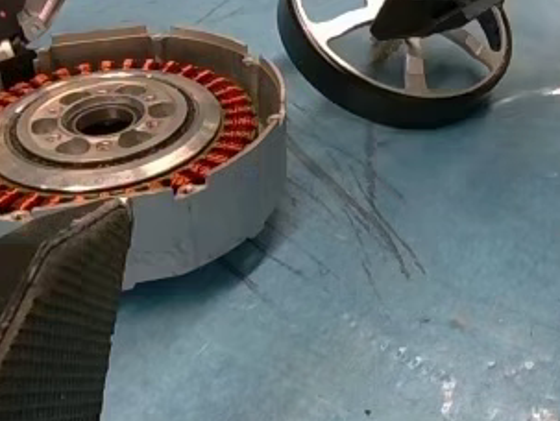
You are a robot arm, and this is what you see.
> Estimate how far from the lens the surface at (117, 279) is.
10.5 centimetres.
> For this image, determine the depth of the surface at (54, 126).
21.1 centimetres.
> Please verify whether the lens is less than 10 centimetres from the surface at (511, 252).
No.
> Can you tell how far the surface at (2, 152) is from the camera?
19.8 centimetres.
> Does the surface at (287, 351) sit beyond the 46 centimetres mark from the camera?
No.
